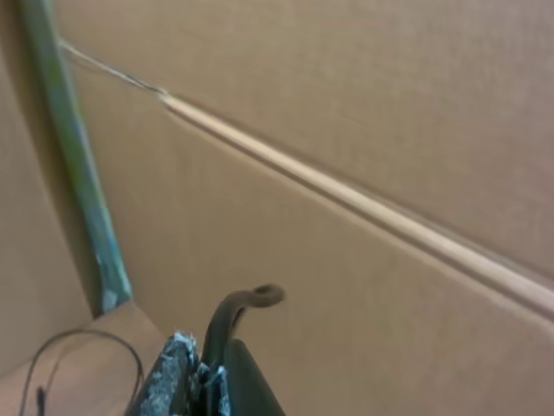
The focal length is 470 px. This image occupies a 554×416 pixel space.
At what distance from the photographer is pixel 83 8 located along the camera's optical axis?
0.42 metres

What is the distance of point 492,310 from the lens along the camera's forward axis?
0.24 m

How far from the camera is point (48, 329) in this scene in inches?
26.92

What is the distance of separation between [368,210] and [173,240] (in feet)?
0.97

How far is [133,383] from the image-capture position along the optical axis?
66.9cm

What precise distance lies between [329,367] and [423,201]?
194 millimetres

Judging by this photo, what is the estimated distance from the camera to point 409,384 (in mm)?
319

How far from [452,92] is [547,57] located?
0.04m

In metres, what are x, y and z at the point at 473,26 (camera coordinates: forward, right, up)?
(0.189, 0.075, 0.070)

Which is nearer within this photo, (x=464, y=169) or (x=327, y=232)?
(x=464, y=169)

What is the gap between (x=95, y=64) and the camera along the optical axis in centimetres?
45.8

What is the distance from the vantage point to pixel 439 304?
0.27m

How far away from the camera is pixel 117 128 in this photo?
49.1 centimetres

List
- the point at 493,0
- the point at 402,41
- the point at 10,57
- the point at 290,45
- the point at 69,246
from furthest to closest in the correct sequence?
the point at 69,246 → the point at 10,57 → the point at 290,45 → the point at 402,41 → the point at 493,0

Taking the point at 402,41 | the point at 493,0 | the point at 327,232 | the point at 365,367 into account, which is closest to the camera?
the point at 493,0

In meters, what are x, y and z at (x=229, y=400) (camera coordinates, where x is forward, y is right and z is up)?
(0.069, -0.007, -0.028)

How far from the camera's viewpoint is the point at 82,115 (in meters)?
0.56

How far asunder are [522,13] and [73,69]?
47.1cm

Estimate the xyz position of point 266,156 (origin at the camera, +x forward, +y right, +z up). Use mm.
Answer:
(321, -8, 35)

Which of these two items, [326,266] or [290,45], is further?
[326,266]

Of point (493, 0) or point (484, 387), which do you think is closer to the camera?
point (493, 0)

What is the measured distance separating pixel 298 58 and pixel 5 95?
15.81 inches

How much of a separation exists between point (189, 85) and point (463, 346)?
0.811 ft
